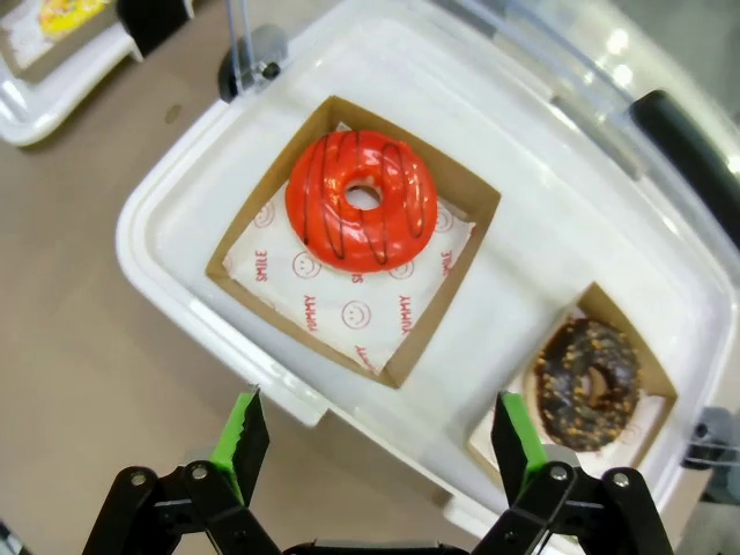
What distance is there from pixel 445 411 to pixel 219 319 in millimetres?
152

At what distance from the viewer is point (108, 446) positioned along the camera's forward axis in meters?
0.23

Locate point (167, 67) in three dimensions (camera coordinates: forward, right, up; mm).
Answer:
(273, -161, 174)

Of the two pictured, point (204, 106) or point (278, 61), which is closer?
point (278, 61)

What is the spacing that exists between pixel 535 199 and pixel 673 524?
0.33 metres

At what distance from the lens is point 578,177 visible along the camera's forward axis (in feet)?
0.99

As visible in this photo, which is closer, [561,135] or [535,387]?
[535,387]

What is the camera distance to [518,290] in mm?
278

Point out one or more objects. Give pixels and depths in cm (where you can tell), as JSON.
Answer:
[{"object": "red glazed donut", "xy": [361, 200]}, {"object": "chocolate donut", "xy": [590, 383], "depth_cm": 25.4}]

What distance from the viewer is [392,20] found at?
301mm

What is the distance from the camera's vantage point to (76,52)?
252 mm

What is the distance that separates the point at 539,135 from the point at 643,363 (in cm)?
19.6

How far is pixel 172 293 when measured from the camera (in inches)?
8.95

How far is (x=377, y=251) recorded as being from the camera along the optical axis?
0.775 feet

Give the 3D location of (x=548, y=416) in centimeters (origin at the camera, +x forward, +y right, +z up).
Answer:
(24.0, 11.3, -8.2)

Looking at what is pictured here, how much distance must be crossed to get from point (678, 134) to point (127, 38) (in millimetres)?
348

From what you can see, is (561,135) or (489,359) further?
(561,135)

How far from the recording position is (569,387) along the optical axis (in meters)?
0.24
